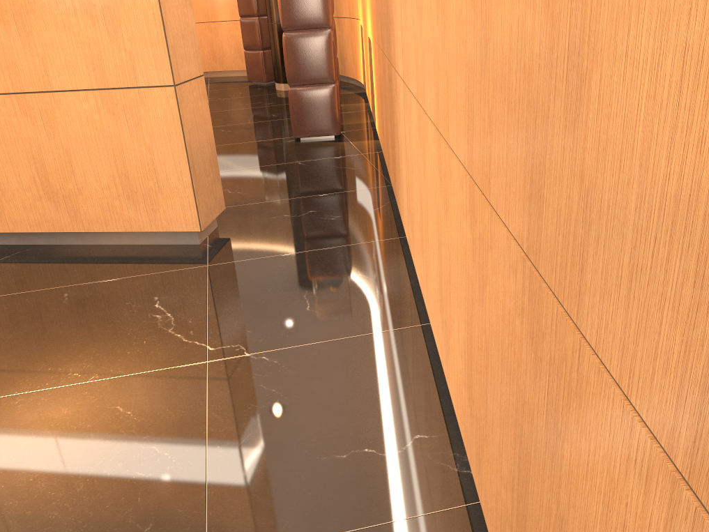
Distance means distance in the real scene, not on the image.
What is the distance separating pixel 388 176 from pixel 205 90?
1618 millimetres

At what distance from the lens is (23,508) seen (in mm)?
1848

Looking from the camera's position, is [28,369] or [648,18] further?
[28,369]

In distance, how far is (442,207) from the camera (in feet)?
6.26

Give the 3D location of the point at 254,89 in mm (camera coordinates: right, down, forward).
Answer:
(-1539, -2704, 9479)

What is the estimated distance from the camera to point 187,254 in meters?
3.58

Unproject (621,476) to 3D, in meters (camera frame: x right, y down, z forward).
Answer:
(0.30, 0.23, 0.69)

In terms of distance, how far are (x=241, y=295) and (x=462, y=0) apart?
200 cm

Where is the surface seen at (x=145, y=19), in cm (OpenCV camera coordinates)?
(-107, -126, 315)

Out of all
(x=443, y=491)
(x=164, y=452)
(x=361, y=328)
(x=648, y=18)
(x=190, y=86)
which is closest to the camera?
(x=648, y=18)

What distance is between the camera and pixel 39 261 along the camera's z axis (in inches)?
144

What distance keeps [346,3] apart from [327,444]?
26.3ft

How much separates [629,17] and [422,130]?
1.71 metres

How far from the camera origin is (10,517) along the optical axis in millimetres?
1821

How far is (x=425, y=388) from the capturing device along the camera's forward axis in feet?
7.39

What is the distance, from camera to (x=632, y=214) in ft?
2.00

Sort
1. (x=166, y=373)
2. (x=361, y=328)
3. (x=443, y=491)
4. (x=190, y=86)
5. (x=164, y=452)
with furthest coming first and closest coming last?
(x=190, y=86)
(x=361, y=328)
(x=166, y=373)
(x=164, y=452)
(x=443, y=491)

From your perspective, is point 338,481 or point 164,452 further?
point 164,452

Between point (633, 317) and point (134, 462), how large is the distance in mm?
1790

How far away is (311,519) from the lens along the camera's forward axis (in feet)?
5.69

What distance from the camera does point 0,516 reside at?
1.83 m

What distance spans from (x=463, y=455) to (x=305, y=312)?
1145mm
